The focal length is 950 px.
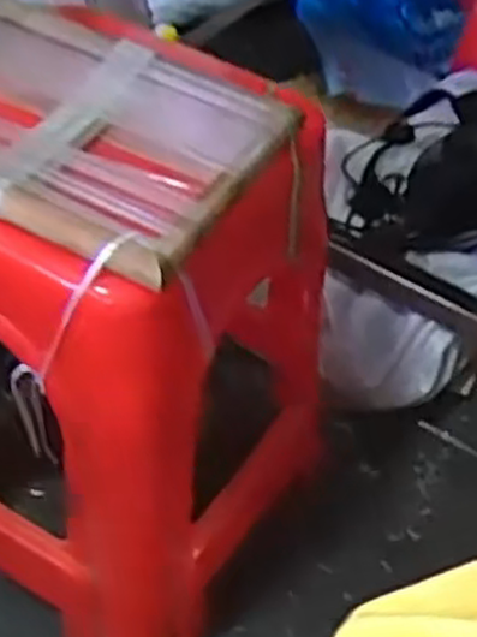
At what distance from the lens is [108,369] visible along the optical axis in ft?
2.404

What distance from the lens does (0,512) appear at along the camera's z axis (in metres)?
0.882

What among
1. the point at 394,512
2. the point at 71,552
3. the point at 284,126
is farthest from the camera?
the point at 394,512

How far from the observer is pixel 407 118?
5.386 ft

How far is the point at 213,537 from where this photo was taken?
37.85 inches

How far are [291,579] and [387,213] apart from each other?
0.548 meters

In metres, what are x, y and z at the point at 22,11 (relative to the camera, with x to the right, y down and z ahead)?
(-0.183, -0.257, 0.830)

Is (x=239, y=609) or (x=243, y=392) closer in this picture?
(x=239, y=609)

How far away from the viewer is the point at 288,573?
108.7cm

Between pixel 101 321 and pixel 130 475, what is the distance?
0.198 meters

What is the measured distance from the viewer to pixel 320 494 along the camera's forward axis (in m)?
1.187

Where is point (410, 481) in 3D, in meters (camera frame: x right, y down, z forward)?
(0.220, 0.209, 1.218)

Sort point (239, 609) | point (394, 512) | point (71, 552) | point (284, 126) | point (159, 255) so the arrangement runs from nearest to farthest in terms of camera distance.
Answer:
point (159, 255), point (284, 126), point (71, 552), point (239, 609), point (394, 512)

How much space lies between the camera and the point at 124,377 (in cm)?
74.3

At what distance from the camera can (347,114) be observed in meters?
1.687

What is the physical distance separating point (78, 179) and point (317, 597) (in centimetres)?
59.6

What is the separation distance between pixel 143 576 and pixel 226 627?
158mm

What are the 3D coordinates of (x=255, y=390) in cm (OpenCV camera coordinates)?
(2.2, 9.4, 124.9)

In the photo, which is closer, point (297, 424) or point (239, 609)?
point (239, 609)

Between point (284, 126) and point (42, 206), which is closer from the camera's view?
point (42, 206)

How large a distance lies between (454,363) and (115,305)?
26.43 inches

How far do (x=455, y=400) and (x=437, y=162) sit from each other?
1.038 ft

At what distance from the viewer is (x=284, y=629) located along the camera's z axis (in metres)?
1.030
